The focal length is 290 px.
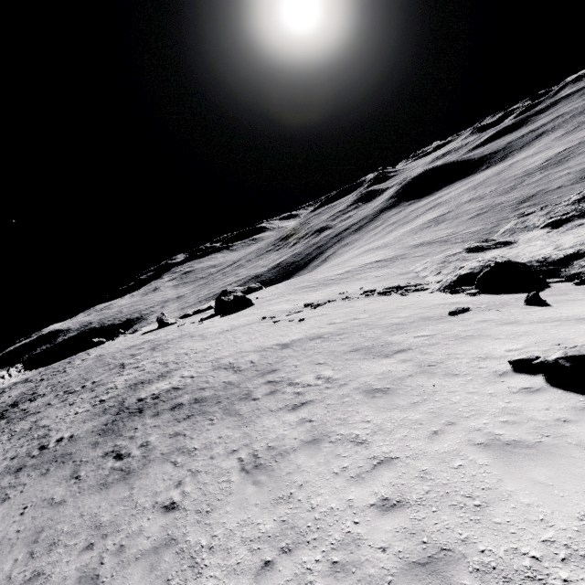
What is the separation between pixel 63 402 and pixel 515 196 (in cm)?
7555

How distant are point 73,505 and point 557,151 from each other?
106585mm

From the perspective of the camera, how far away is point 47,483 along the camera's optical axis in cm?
1202

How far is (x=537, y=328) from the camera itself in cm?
930

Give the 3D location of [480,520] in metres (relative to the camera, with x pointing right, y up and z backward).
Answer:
(2.65, -3.22, -4.12)

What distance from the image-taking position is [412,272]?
3600 cm

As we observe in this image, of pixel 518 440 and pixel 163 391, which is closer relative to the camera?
pixel 518 440

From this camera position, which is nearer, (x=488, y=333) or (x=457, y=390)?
(x=457, y=390)

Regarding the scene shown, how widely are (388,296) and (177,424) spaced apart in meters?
19.8

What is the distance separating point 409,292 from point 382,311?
26.3 ft

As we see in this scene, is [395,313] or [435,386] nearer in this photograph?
[435,386]

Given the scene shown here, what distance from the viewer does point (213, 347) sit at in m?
22.2

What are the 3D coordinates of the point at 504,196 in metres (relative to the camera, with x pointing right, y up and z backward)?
(43.88, 19.81, -60.66)

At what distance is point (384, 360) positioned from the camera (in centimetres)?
1104

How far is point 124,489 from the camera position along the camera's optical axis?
9.42 metres

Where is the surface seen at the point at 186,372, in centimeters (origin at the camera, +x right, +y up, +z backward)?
(-672, -509, -1862)

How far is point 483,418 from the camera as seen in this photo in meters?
6.18

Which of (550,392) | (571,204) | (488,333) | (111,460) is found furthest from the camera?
(571,204)

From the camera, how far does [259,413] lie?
34.7ft

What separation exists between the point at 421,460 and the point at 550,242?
2837cm

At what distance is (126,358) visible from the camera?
98.8ft

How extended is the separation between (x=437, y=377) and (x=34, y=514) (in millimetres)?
14393

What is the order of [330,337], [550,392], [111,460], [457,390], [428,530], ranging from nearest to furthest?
[428,530], [550,392], [457,390], [111,460], [330,337]
